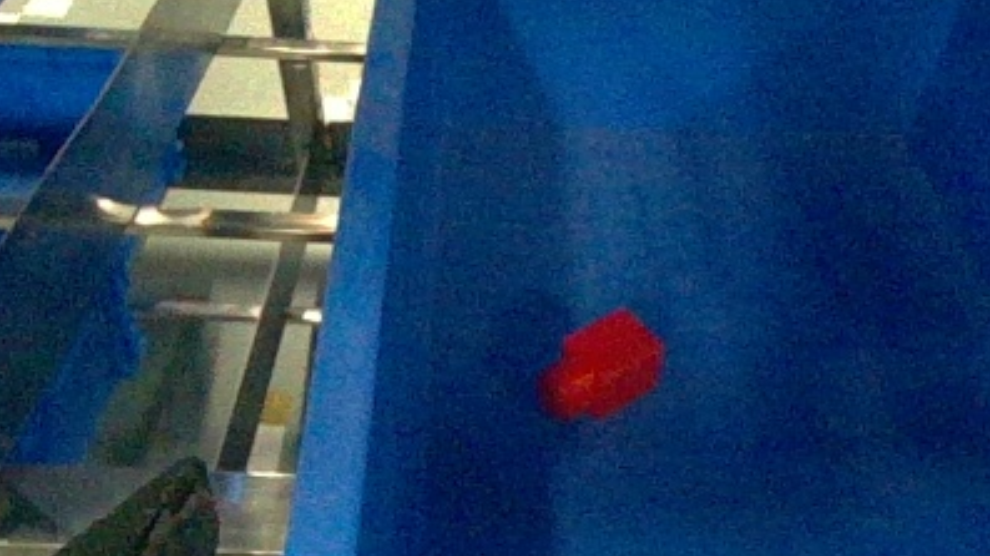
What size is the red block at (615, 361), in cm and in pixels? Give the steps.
Physical size ≈ 6.4 cm
Edge pixels: (539, 400), (660, 339)
Apparent size = √((660 - 539)² + (400 - 339)²) = 136 px
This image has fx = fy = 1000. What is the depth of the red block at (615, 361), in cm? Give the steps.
Distance from the camera = focal length × physical size / apparent size = 1000 × 6.4 / 136 = 47.1 cm
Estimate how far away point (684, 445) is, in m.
0.47
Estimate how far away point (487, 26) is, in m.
0.61
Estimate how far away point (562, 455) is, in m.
0.47
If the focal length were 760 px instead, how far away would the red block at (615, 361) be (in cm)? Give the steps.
Distance from the camera = focal length × physical size / apparent size = 760 × 6.4 / 136 = 35.8 cm
